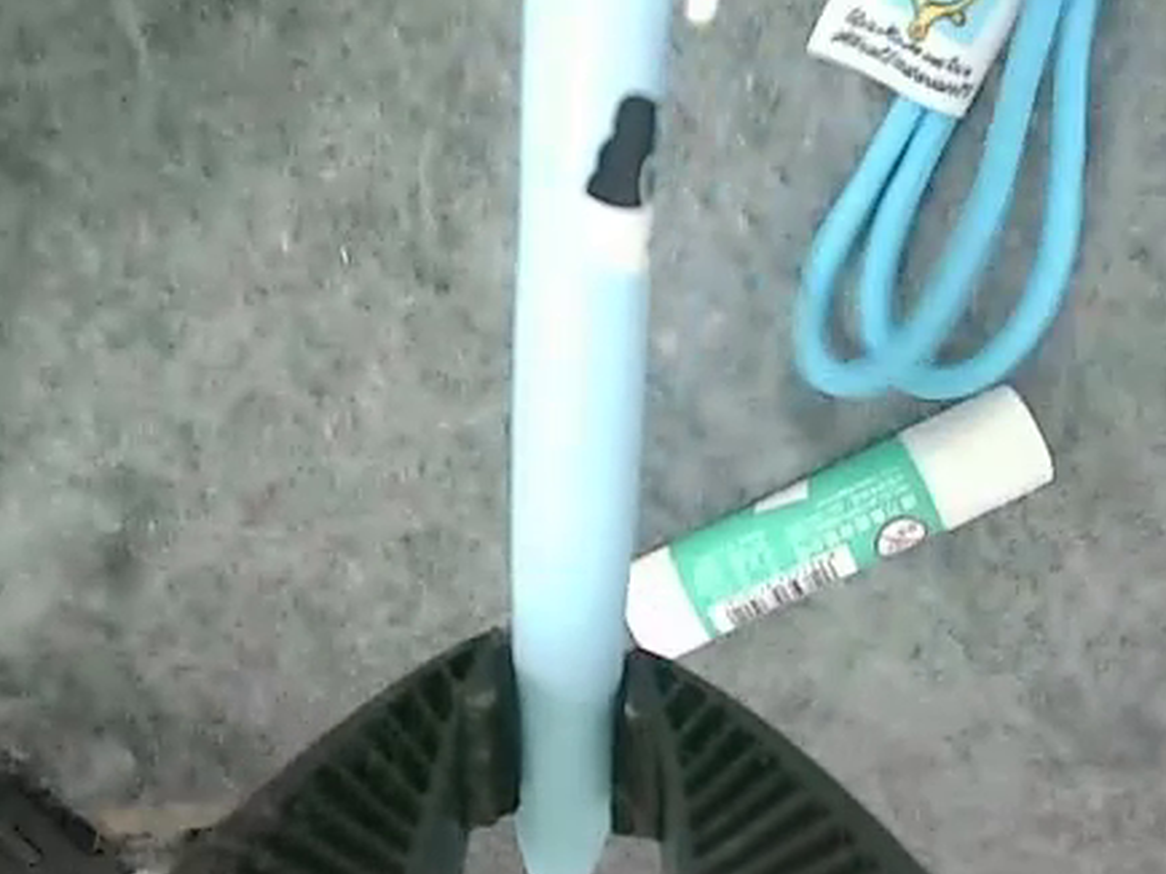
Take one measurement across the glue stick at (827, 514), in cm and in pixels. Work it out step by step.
Real span: about 2.0 cm
Edges: (809, 476), (856, 575)
Span in the image = sqrt((856 - 809)^2 + (575 - 476)^2) = 110 px
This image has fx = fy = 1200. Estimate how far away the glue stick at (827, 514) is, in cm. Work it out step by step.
Distance from the camera = focal length * real span / span in the image = 1200 * 2.0 / 110 = 21.8 cm
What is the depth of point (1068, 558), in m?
0.239
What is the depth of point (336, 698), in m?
0.243
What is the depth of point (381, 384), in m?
0.220
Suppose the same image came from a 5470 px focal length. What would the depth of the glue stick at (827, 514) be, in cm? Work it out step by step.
Distance from the camera = focal length * real span / span in the image = 5470 * 2.0 / 110 = 99.5 cm
